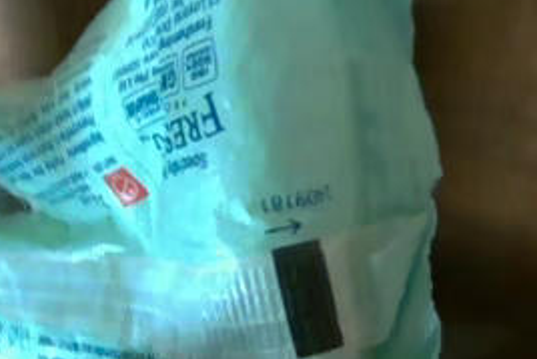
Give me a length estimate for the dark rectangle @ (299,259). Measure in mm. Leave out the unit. 13
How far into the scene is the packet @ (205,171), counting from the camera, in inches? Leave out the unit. 3
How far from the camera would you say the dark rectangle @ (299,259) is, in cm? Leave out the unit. 8
